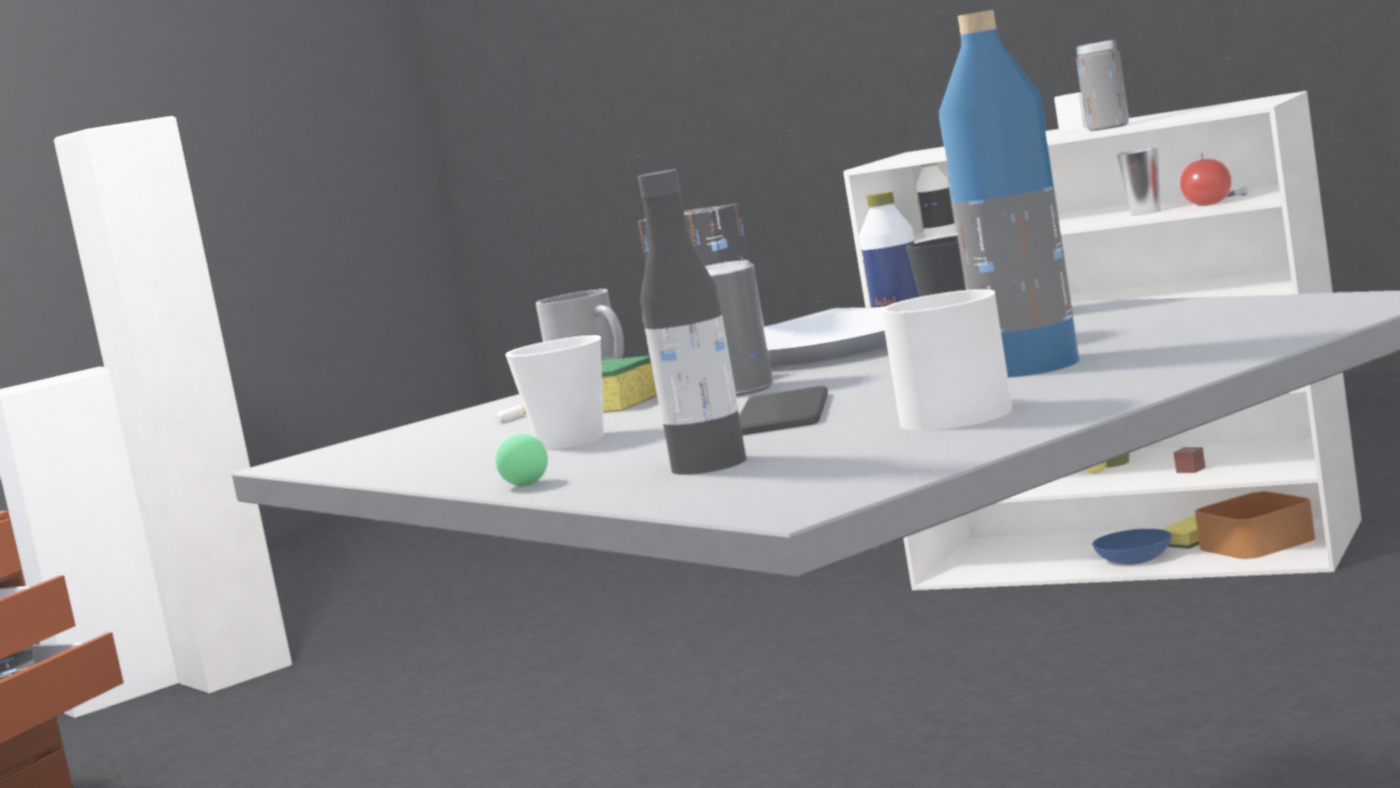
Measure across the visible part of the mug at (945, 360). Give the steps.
Real span: about 8.7 cm
Endpoints: (891, 369), (1003, 351)
Apparent span = sqrt((1003 - 891)^2 + (369 - 351)^2) = 113 px
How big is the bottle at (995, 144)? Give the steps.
Real span: about 31.1 cm
Endpoints: (975, 13), (1031, 374)
Apparent span = sqrt((1031 - 975)^2 + (374 - 13)^2) = 365 px
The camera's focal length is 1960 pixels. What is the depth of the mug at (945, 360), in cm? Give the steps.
Distance = focal length * real span / apparent span = 1960 * 8.7 / 113 = 150.9 cm
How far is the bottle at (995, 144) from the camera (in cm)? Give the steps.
Distance = focal length * real span / apparent span = 1960 * 31.1 / 365 = 167.0 cm
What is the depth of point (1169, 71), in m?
4.835
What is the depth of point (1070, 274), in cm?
361.9
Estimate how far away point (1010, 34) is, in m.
4.989
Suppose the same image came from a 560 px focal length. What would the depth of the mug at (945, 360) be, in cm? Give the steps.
Distance = focal length * real span / apparent span = 560 * 8.7 / 113 = 43.1 cm
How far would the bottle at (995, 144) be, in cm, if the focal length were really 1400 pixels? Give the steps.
Distance = focal length * real span / apparent span = 1400 * 31.1 / 365 = 119.3 cm
